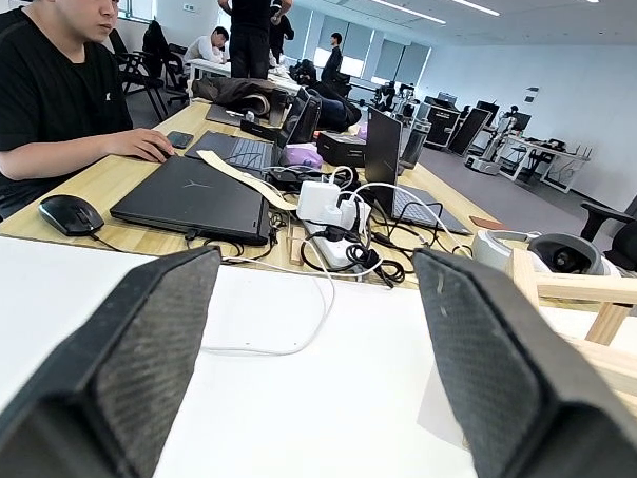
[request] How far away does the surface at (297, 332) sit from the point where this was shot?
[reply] 0.413 m
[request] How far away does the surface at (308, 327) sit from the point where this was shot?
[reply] 0.425 m
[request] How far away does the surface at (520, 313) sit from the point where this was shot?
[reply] 0.060 m
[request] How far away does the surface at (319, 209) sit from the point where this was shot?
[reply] 0.637 m
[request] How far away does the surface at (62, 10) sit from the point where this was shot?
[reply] 0.741 m
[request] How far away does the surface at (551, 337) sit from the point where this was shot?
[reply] 0.056 m
